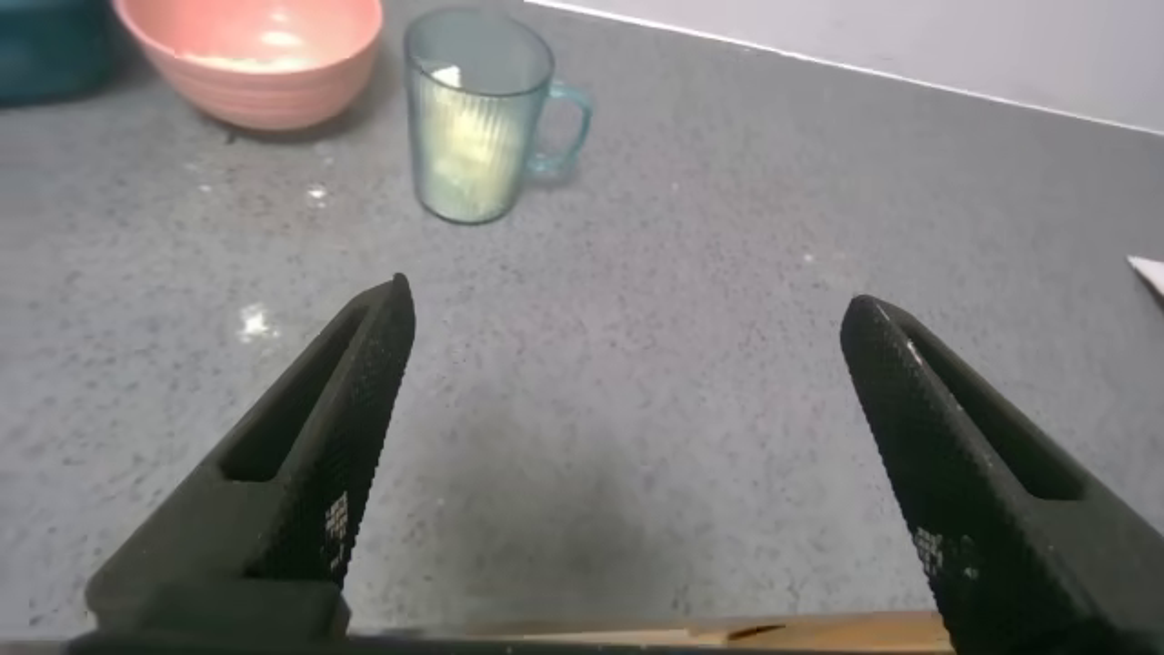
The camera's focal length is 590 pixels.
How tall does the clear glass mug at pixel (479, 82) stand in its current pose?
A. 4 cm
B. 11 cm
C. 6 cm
B
